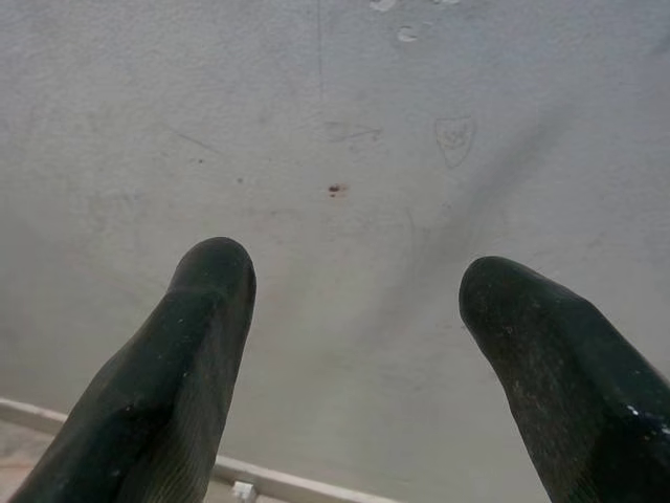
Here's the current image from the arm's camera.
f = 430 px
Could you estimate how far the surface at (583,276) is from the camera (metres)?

Around 0.380 m.

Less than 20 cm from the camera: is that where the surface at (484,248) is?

no

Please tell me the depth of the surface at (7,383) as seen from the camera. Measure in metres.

It's 0.844 m away.

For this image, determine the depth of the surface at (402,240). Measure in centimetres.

I'd estimate 40.8 cm.

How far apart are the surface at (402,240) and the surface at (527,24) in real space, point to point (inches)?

7.9 in

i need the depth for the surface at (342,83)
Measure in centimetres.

Somewhere near 33.8 cm.

